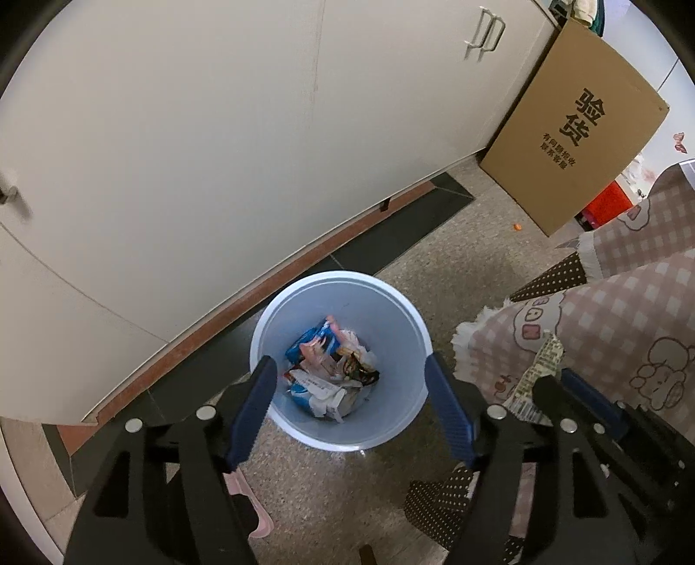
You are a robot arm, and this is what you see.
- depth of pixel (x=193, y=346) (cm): 54.9
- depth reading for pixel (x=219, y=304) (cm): 51.7
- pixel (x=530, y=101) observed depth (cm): 60.2
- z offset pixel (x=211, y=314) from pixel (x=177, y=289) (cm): 18.1
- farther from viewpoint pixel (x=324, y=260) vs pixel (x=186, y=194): pixel (x=324, y=260)
